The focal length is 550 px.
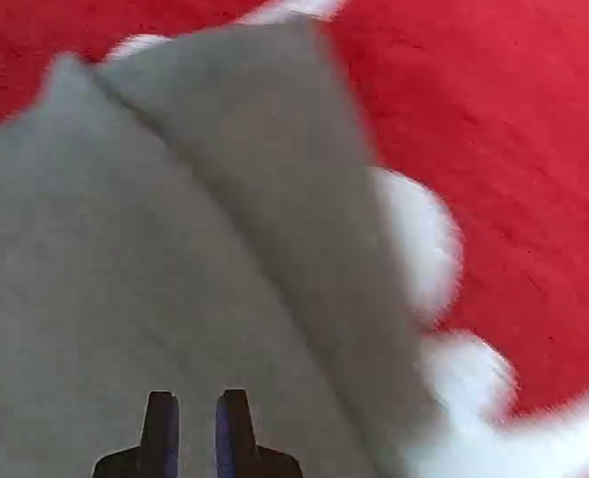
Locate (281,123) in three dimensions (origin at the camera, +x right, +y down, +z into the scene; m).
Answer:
(-0.004, -0.042, 0.199)

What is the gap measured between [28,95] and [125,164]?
0.326 feet

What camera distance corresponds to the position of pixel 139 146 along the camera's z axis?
21.6cm

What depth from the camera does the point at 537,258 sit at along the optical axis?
0.555 feet

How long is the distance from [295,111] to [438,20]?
0.07 metres

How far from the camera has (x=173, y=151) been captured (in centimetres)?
21.3

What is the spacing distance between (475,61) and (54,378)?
205 mm

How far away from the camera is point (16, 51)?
236 millimetres

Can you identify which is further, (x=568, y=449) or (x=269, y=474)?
(x=568, y=449)

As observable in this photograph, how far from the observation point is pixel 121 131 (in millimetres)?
220

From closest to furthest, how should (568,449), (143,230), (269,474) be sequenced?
(269,474) → (568,449) → (143,230)

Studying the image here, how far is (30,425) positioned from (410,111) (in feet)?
0.63

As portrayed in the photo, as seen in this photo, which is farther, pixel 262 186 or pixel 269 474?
pixel 262 186

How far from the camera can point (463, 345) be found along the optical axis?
0.549 feet

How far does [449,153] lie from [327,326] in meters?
0.07

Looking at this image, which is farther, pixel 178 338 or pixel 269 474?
pixel 178 338

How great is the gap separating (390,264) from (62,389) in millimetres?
132

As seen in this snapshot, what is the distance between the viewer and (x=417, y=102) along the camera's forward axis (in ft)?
0.64

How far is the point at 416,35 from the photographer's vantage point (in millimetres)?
201

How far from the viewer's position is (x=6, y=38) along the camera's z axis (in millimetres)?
226

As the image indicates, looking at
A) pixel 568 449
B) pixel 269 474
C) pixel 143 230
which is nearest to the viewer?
pixel 269 474

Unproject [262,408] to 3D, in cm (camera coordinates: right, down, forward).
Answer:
(-0.9, 5.4, 17.0)

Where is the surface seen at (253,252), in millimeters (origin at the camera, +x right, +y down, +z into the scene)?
(-15, 5, 192)
